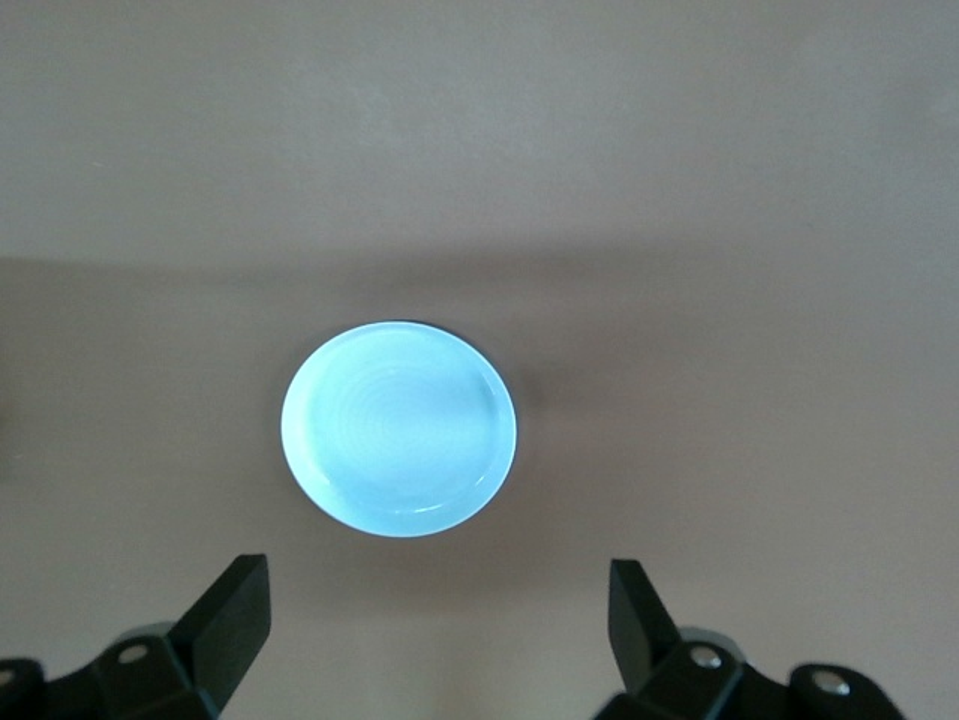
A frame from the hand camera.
Q1. Teleop check — nudging the hand 60 centimetres forward, would it still be short of the pale blue plate at x=400, y=428? (Y/N)
A1. N

Q2. How far across, left or right, is the pale blue plate at x=400, y=428 from the jaws, in centimetres? Number only. Count right as positive.
A2. -5.4

